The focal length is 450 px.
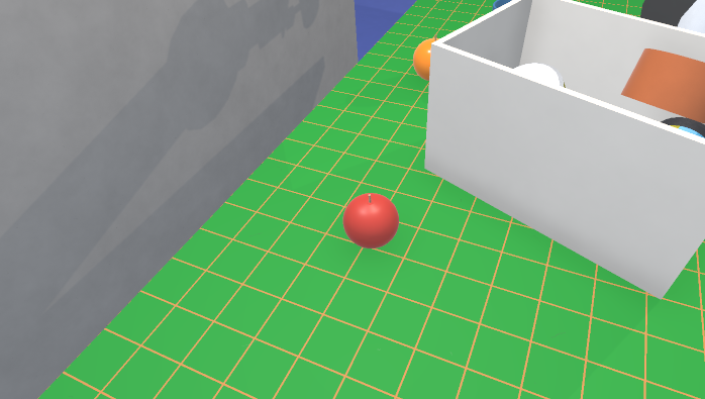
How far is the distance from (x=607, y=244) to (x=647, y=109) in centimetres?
20.4

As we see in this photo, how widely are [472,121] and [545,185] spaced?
0.103 m

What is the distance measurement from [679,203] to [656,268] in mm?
78

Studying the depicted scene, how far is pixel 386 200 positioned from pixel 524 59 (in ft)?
1.025

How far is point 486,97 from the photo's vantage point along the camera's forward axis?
0.459 meters

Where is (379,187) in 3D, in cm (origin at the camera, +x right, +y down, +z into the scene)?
(3.5, -1.5, 57.3)

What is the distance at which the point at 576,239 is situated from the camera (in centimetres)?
46.6

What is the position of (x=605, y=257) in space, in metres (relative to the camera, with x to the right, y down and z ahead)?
(0.259, 0.059, 0.449)

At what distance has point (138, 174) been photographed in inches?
29.66

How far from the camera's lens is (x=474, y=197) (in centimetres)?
54.7

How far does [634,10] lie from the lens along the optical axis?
2.997 feet

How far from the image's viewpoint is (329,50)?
121.7cm

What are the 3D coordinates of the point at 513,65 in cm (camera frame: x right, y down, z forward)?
(22.2, -18.5, 61.6)

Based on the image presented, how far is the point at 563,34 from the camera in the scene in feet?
1.840

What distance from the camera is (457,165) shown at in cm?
54.4

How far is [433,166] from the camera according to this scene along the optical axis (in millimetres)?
577
